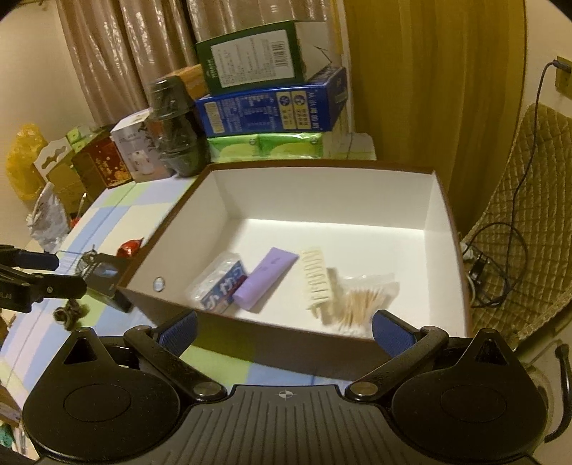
The surface at (439,246) or the surface at (346,107): which one is nearer the camera?
the surface at (439,246)
am i right that the surface at (319,111) is further from camera than the surface at (300,281)
yes
What's the depth to the surface at (417,143) in cm? Round it.
about 63 cm
Which one is closer to the lens, the surface at (286,276) or the surface at (108,69), in this image?
the surface at (286,276)
